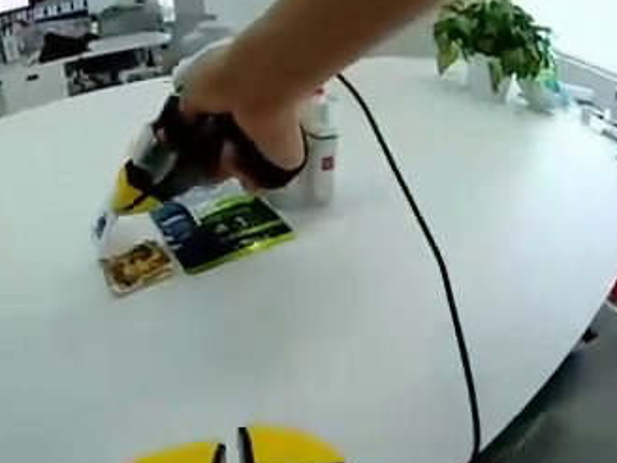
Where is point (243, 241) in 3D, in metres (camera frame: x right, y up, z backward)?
(-0.062, -0.010, -0.378)

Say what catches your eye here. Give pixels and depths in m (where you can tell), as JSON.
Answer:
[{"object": "thin white sachet", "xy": [106, 226], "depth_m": 0.349}, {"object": "black cable", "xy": [442, 266]}, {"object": "potted plant", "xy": [491, 40], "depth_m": 0.918}, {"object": "small gold sachet", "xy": [130, 270], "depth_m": 0.335}, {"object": "white table", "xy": [375, 341], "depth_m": 0.290}]

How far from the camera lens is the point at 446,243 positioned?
405 mm

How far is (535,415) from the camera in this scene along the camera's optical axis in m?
0.24

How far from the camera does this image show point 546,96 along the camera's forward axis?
101.7 cm

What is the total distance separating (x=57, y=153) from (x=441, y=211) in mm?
605

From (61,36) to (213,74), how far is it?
234.1cm

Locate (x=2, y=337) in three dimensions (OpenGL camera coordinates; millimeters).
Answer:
(-248, -88, -247)

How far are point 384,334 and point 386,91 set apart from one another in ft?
2.68

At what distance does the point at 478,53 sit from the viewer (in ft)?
3.25

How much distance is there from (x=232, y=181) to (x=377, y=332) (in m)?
0.26

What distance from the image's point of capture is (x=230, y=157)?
0.28m

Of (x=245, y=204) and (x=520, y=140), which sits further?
(x=520, y=140)

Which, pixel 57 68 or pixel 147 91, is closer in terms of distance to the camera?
pixel 147 91

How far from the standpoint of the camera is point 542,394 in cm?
25.0

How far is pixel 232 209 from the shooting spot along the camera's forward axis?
16.44 inches

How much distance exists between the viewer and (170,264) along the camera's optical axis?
34.5cm

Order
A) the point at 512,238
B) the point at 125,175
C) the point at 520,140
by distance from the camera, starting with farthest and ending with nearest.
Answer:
1. the point at 520,140
2. the point at 512,238
3. the point at 125,175
